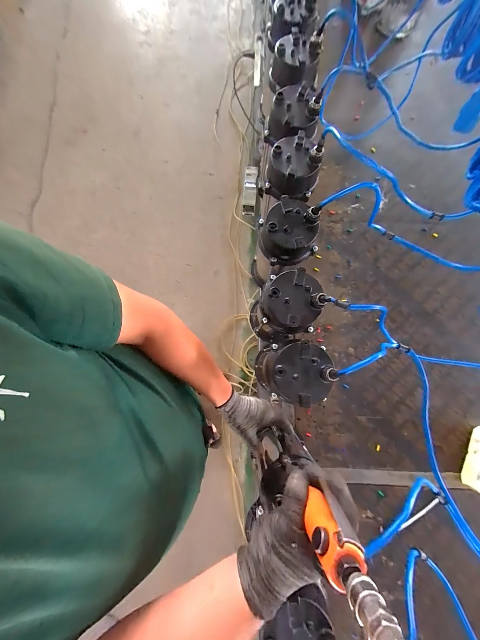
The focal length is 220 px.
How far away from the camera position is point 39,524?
17.8 centimetres

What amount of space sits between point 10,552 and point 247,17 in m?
3.015

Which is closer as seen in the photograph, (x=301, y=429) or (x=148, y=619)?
(x=148, y=619)

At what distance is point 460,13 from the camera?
0.448 meters

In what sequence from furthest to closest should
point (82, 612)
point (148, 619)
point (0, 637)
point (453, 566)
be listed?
point (453, 566)
point (148, 619)
point (82, 612)
point (0, 637)

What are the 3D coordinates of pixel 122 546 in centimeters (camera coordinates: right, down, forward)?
(-12.7, 24.4, 23.9)

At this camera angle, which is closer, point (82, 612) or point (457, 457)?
point (82, 612)

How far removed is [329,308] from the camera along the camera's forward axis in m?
0.661

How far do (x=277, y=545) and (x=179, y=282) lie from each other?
4.808 feet

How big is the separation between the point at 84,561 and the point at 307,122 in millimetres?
791

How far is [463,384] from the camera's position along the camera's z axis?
634mm

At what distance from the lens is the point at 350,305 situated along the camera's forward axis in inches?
14.18

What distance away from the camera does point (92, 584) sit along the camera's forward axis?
215 mm

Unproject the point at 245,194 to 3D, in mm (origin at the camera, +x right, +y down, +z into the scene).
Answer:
(34, -791, 1395)

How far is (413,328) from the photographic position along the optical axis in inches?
26.05

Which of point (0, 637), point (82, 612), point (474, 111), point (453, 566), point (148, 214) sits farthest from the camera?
point (148, 214)

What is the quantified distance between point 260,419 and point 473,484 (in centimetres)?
54.5

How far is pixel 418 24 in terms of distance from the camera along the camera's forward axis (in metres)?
0.843

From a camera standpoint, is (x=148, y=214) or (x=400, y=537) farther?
(x=148, y=214)

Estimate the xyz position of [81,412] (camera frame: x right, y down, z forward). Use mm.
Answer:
(-148, 86, 206)

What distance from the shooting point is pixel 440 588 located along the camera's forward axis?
51.8 cm

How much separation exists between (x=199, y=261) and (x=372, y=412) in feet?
4.225

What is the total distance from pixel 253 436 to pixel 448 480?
55.5 centimetres
